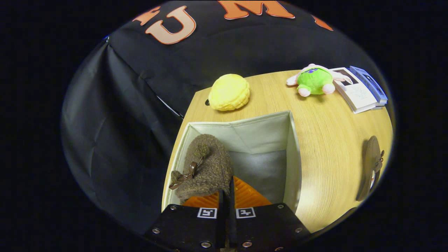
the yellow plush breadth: 15 cm
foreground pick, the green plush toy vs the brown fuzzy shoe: The brown fuzzy shoe
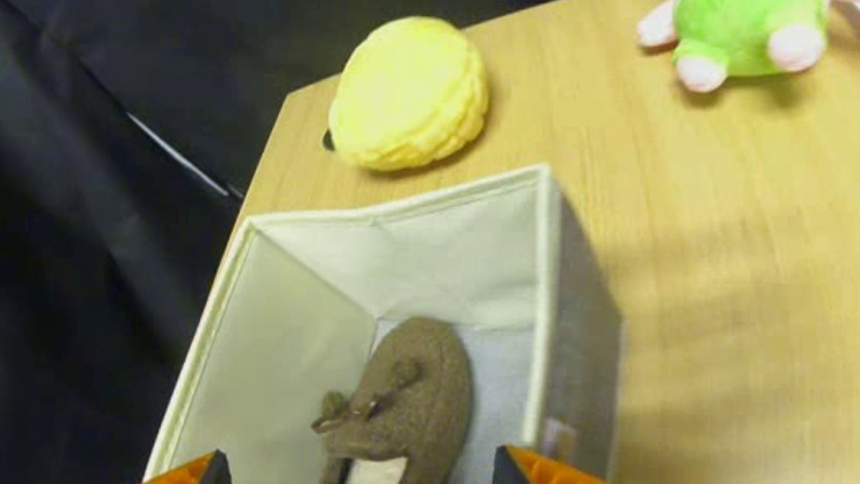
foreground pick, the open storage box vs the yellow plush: The open storage box
